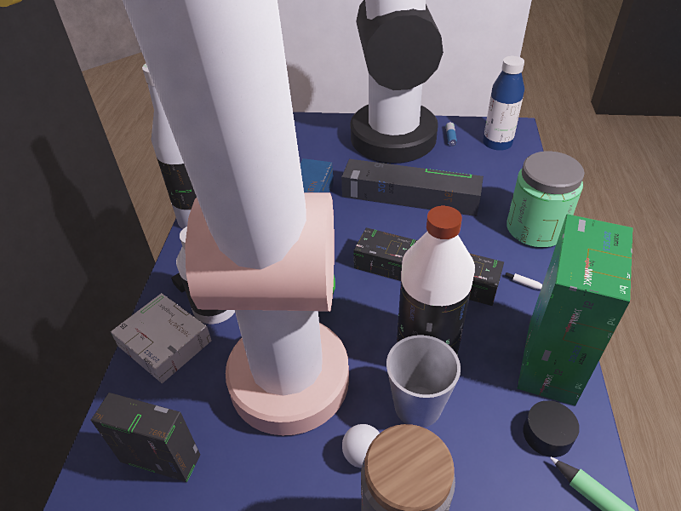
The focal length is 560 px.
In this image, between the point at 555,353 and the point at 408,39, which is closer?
the point at 555,353

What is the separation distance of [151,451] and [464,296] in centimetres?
31.8

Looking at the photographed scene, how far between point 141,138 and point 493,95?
2.158m

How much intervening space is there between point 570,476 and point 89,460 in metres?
0.461

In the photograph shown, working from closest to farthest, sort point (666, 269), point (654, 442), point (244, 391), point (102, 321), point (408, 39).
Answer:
point (244, 391), point (408, 39), point (102, 321), point (654, 442), point (666, 269)

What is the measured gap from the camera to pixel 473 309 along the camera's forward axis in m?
0.671

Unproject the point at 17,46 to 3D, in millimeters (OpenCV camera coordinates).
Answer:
(-477, -308, 826)

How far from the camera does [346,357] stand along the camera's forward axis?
59.0 centimetres

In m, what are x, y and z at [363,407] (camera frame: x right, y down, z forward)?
(0.024, 0.159, 0.585)

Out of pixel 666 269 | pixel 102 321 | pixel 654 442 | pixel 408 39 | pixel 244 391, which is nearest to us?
pixel 244 391

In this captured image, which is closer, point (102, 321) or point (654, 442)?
point (102, 321)

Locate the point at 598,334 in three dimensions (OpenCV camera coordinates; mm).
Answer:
(229, 70, 496)

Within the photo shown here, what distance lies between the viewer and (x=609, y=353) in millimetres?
1720

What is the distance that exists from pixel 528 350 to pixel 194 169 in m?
0.395

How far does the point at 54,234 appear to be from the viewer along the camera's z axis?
937 millimetres

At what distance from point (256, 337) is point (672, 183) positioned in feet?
7.584

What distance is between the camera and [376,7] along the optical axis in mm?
744

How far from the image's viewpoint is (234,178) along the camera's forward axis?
0.338m

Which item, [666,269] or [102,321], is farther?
[666,269]

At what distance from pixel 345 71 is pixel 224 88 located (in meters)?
0.986

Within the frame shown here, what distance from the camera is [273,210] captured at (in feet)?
1.225

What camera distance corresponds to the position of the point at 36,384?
0.909 meters

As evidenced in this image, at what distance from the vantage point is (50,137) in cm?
91.6
